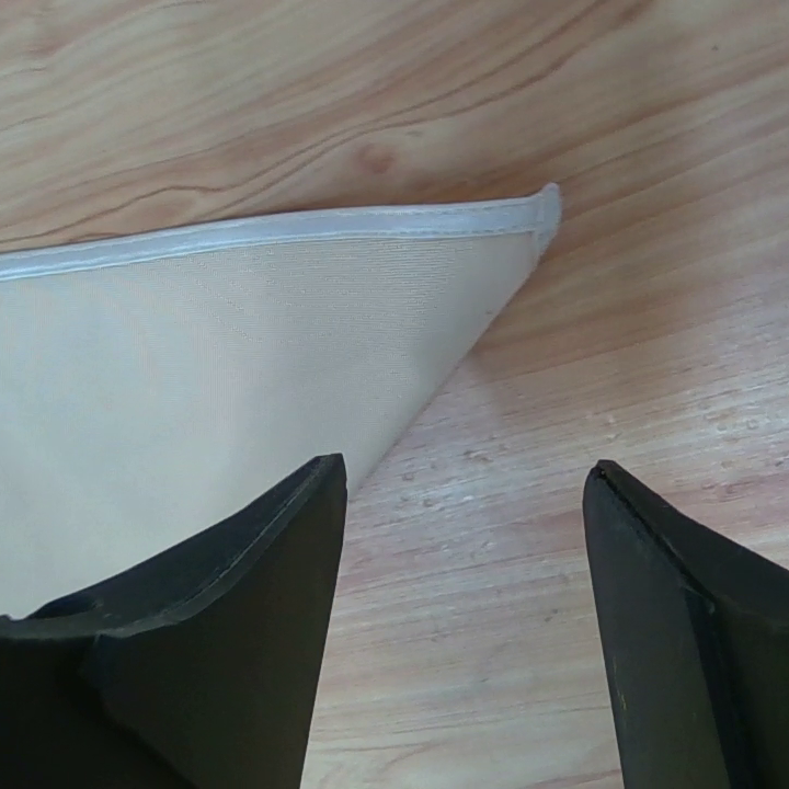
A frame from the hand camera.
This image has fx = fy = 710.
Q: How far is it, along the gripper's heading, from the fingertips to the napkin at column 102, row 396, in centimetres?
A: ~6.0 cm
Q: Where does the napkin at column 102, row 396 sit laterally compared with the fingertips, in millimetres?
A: left 115 mm
